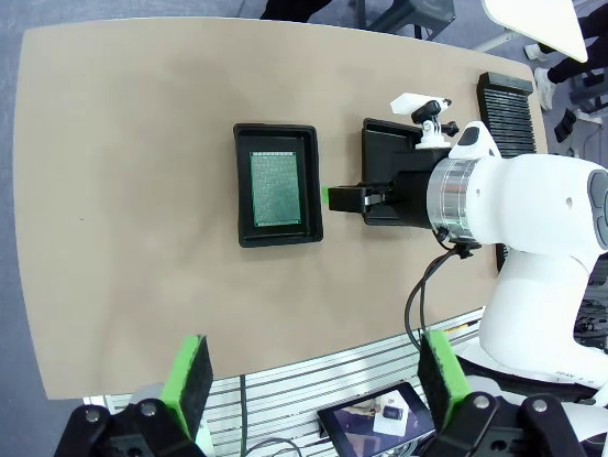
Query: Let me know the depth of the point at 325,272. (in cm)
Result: roughly 67.5 centimeters
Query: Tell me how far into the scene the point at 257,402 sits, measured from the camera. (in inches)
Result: roughly 30.3 inches
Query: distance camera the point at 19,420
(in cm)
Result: roughly 113.2 centimeters
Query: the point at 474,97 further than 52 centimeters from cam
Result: yes
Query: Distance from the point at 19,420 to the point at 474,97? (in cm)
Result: roughly 187.1 centimeters
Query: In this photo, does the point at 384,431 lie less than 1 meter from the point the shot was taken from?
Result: yes
